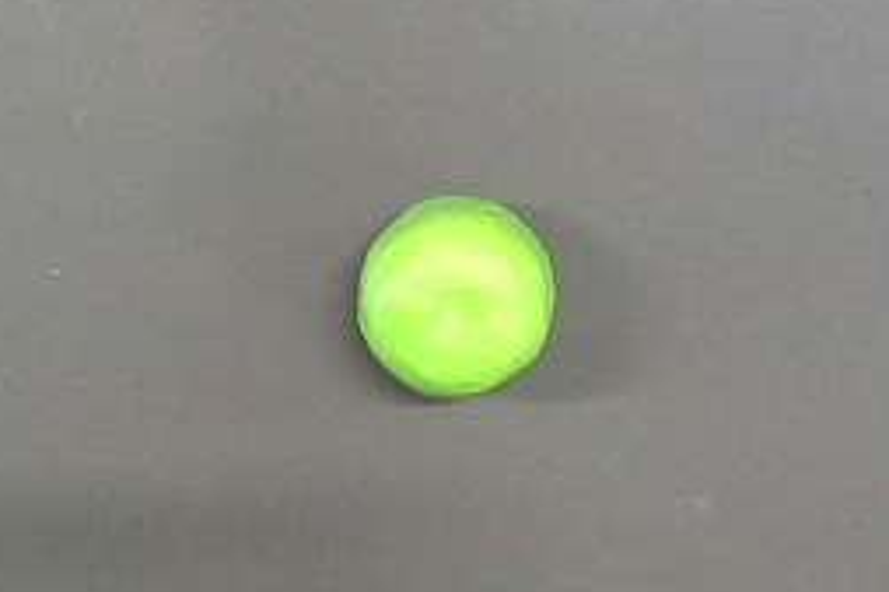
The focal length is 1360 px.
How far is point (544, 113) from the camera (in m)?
0.56
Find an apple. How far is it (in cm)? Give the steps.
Pixel: (463, 299)
Edges: (362, 342), (544, 252)
Apparent size = sqrt((544 - 362)^2 + (342 - 252)^2) = 203 px
Physical size: about 7.8 cm
Depth = focal length * physical size / apparent size = 1360 * 7.8 / 203 = 52.3 cm
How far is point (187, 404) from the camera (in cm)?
59.0
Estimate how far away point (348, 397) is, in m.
0.59
